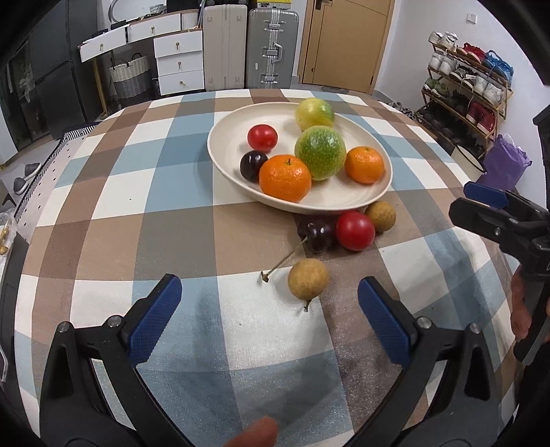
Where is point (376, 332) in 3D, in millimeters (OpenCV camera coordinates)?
(50, 55, 79)

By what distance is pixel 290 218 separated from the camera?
0.590 feet

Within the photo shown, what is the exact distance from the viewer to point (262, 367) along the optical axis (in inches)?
4.13

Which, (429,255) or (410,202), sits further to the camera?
(410,202)

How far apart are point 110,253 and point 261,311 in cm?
13.4

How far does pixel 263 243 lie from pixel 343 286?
7.0 centimetres

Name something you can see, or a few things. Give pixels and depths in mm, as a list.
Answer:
- checked tablecloth [113,193]: 184 mm
- cream plate [344,199]: 191 mm
- dark cherry [253,166]: 185 mm
- red tomato [262,138]: 209 mm
- glossy cherry tomato [355,229]: 143 mm

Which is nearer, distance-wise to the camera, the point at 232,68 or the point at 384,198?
the point at 384,198

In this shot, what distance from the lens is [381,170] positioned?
19.1 cm

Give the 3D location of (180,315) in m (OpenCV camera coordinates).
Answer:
(-0.059, 0.066, 0.121)

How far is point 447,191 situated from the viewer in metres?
0.236

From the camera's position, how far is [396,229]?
180mm

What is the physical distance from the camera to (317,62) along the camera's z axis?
1948 mm

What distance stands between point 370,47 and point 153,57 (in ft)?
8.012

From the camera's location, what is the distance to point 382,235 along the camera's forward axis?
17.3 centimetres

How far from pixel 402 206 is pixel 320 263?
14.3cm

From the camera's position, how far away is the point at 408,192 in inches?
8.65

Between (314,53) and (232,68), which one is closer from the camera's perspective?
(232,68)
